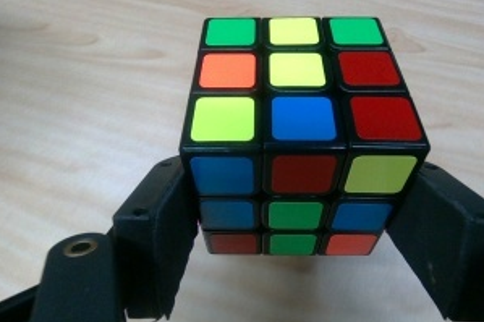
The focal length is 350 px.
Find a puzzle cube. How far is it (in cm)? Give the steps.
Location: (303, 123)
Endpoints: (182, 135), (426, 135)
Span in pixels = 426 - 182 = 244 px
Physical span ≈ 5.0 cm
Distance from the camera = focal length · physical span / span in pixels = 350 · 5.0 / 244 = 7.2 cm
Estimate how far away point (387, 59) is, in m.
0.08
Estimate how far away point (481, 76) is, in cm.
22.1
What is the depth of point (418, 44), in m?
0.24
